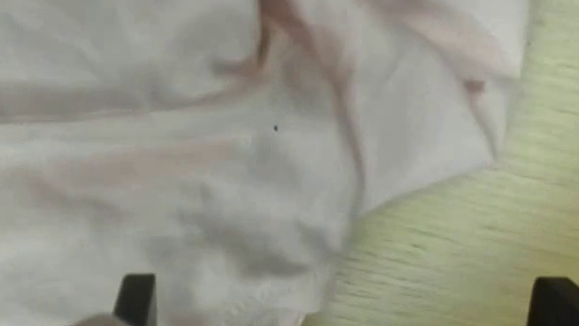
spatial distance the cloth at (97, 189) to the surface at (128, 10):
5.0 cm
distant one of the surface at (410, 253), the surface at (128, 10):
the surface at (410, 253)
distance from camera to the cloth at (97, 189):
19.3 cm
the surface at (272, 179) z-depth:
20.7 cm
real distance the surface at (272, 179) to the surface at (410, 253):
6.9 cm
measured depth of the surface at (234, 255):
21.1 cm
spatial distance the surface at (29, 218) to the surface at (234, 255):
6.2 cm
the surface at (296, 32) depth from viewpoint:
20.9 cm
